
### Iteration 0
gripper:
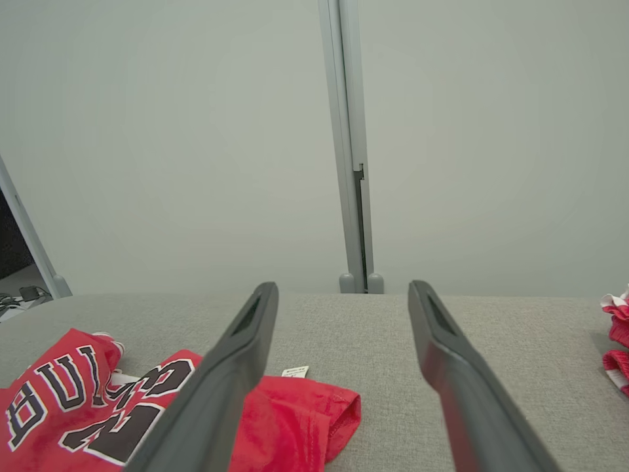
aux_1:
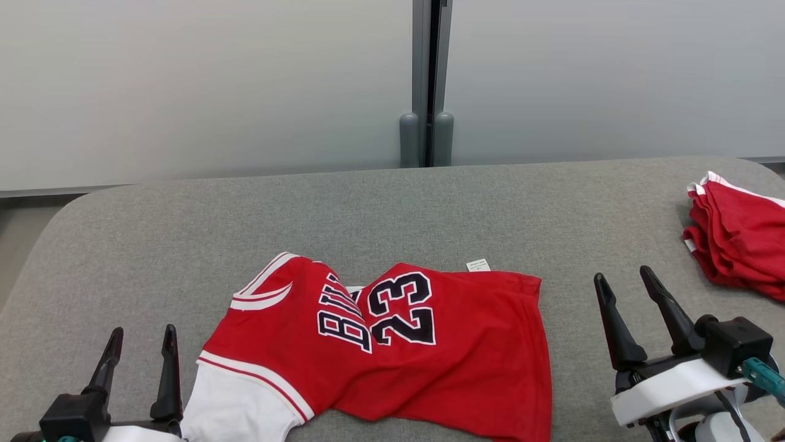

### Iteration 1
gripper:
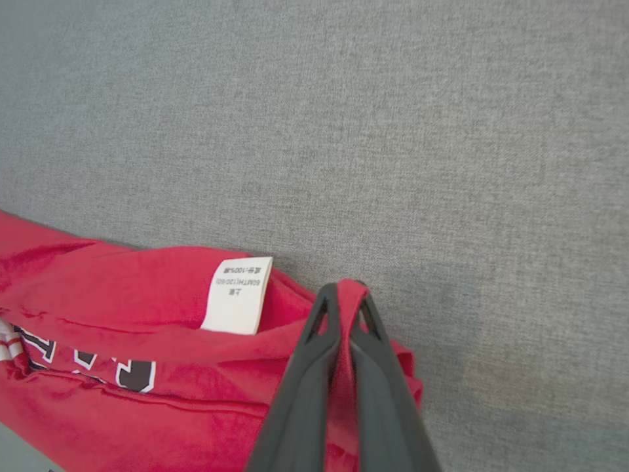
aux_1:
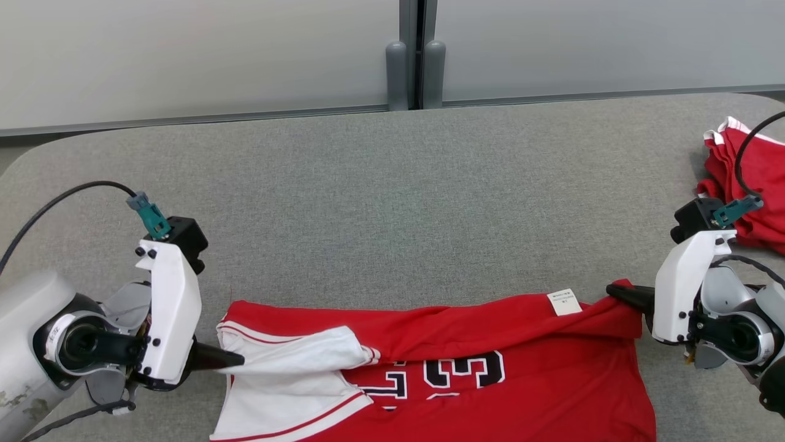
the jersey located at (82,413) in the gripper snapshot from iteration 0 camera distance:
0.259m.
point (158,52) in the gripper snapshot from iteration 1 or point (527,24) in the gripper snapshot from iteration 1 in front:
Point (527,24) in the gripper snapshot from iteration 1.
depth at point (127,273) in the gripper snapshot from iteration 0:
0.993m.
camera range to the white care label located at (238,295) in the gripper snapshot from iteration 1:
0.123m.
